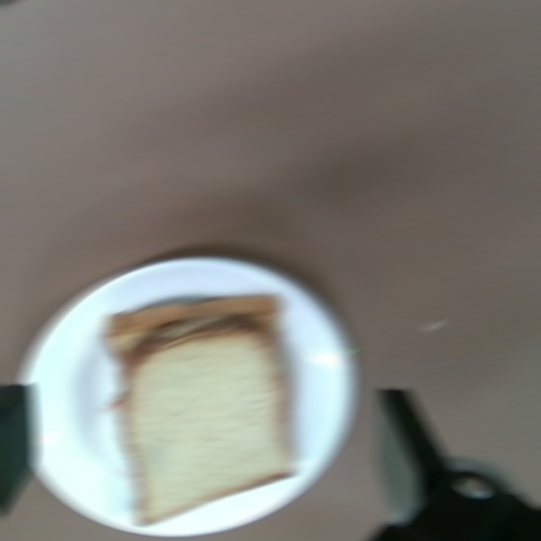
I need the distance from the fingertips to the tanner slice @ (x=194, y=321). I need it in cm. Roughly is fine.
21 centimetres

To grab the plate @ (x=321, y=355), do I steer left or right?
right

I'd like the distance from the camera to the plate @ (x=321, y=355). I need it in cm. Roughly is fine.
41 centimetres

